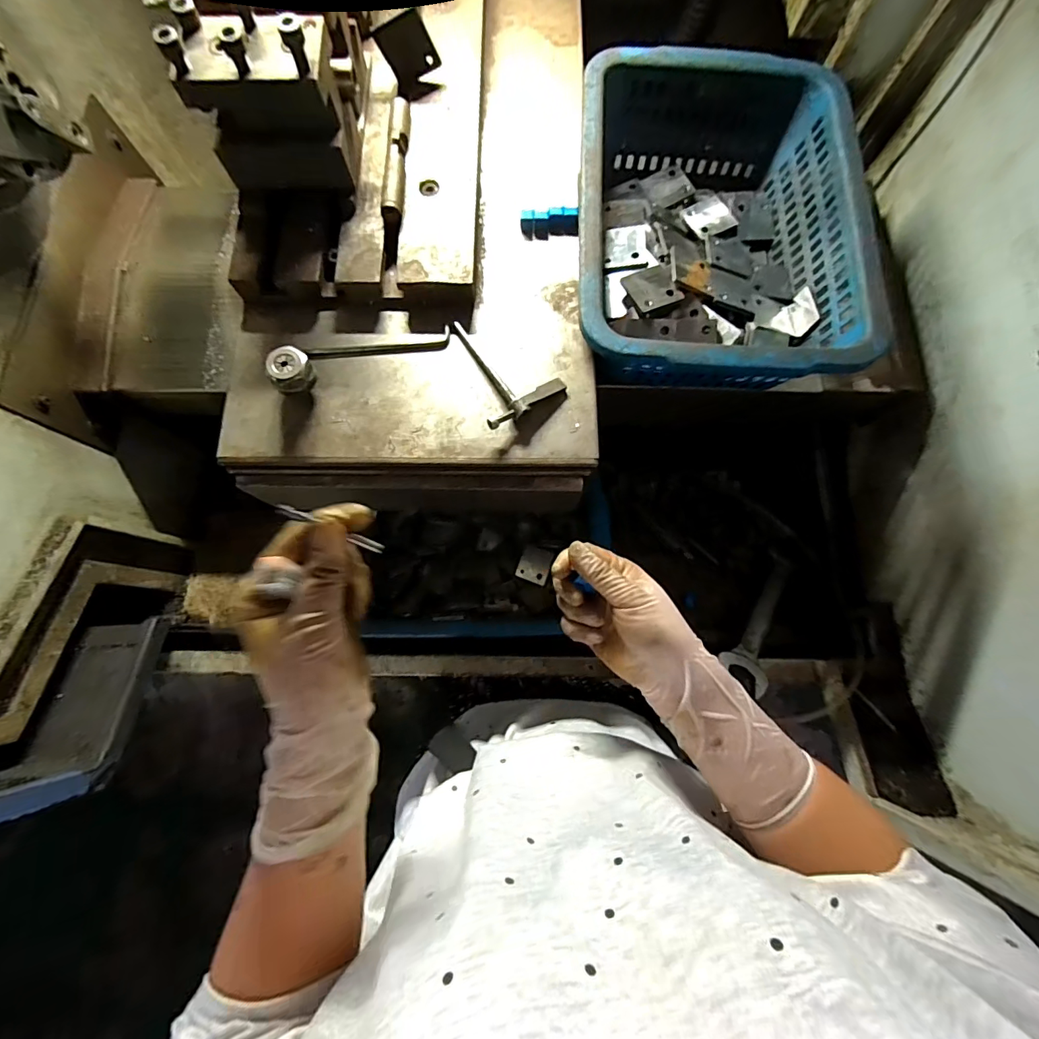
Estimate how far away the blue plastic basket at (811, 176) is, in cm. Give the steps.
Endpoints: (740, 51), (740, 389)
Physical size: about 32.5 cm
Apparent size = 389 - 51 = 338 px
Focal length: about 470 px
Depth = focal length * physical size / apparent size = 470 * 32.5 / 338 = 45.2 cm
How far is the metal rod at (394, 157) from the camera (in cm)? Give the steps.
Endpoints: (401, 97), (391, 218)
Physical size: about 10.3 cm
Apparent size = sqrt((401 - 391)^2 + (218 - 97)^2) = 121 px
Depth = focal length * physical size / apparent size = 470 * 10.3 / 121 = 40.0 cm
